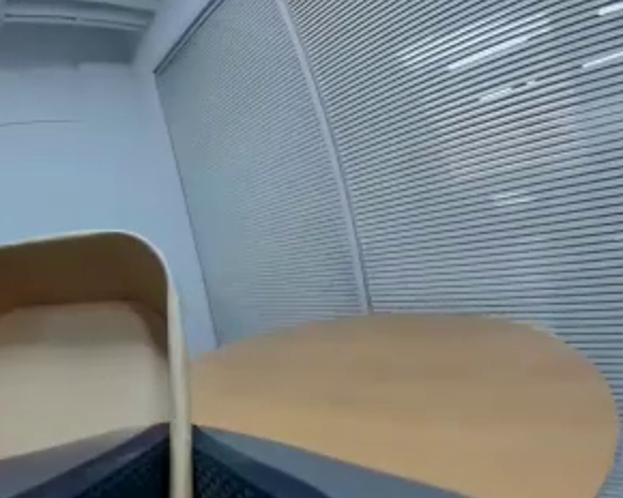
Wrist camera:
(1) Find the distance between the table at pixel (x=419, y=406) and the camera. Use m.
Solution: ~0.57 metres
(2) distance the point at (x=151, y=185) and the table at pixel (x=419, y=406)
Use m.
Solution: ~2.00 metres
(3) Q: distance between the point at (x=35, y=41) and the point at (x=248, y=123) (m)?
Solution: ~1.73 metres
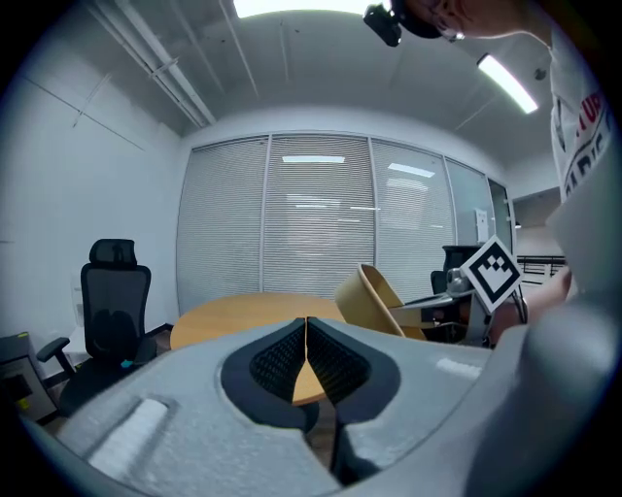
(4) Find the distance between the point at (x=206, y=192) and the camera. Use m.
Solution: ~1.39 metres
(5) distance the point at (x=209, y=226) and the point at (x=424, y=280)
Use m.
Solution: ~2.38 metres
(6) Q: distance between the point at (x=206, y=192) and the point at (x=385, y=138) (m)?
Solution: ~2.13 metres
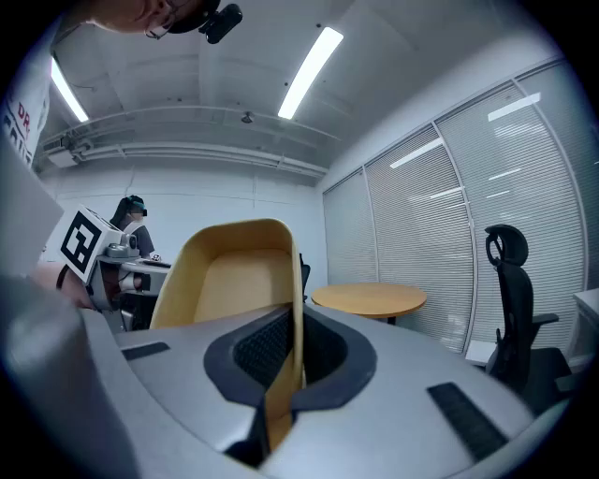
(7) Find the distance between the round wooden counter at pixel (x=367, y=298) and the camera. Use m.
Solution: ~0.98 metres
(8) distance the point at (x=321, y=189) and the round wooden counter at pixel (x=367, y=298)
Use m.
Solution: ~2.46 metres
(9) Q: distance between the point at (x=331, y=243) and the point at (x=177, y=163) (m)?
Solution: ~3.42 metres
